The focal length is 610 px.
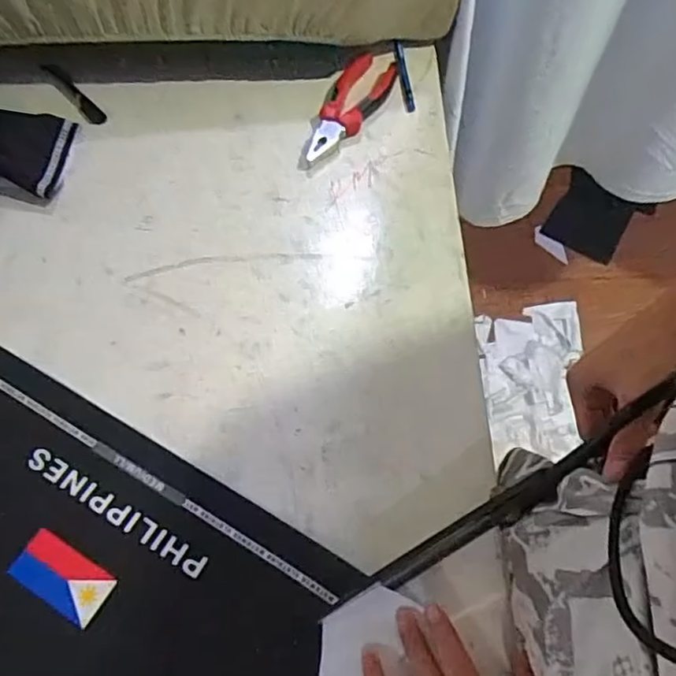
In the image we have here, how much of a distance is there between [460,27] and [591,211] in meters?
1.126

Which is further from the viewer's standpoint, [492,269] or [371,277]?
[492,269]

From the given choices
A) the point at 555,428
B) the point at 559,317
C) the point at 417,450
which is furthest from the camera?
the point at 559,317

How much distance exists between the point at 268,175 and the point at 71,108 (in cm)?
25.3

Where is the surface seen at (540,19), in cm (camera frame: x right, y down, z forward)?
(25.2, -39.6, 75.8)

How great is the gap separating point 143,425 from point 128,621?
0.478 feet

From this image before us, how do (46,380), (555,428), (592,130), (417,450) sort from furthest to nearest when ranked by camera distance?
1. (555,428)
2. (592,130)
3. (46,380)
4. (417,450)

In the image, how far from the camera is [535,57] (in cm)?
80.3

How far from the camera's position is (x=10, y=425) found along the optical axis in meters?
0.507

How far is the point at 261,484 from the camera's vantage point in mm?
466

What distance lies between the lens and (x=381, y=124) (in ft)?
2.078

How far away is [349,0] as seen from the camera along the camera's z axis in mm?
608

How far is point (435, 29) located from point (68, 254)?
460mm

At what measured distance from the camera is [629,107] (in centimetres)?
88.8

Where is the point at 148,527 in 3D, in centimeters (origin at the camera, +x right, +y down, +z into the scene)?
(-14.2, 14.2, 45.7)

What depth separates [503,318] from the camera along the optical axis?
1.456 meters

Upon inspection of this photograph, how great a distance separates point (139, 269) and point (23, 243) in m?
0.130

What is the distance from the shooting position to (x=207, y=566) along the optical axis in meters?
0.441

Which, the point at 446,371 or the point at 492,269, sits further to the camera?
the point at 492,269

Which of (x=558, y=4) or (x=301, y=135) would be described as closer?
(x=301, y=135)

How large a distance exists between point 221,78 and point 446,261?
35.4 cm

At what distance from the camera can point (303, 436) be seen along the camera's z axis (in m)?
0.481

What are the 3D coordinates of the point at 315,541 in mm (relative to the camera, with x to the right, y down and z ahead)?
(-16, 147, 440)
